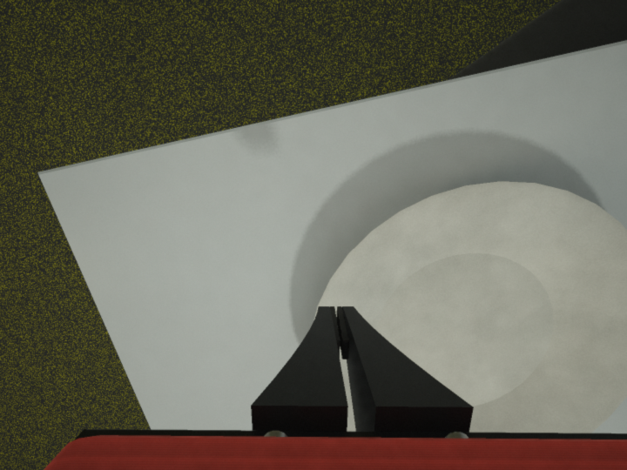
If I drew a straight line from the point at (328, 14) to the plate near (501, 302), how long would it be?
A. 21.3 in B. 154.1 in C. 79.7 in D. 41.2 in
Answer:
D
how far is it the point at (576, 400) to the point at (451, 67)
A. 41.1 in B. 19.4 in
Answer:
A
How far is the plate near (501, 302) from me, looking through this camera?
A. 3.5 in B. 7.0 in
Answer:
B
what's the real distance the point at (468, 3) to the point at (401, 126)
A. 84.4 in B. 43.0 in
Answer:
B
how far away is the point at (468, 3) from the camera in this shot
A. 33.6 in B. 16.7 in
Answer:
A
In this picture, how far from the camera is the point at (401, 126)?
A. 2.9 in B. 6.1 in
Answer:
B
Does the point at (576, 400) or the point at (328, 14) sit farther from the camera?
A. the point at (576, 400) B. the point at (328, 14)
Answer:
B
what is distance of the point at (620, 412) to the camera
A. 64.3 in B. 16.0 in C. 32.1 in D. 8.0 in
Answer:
D
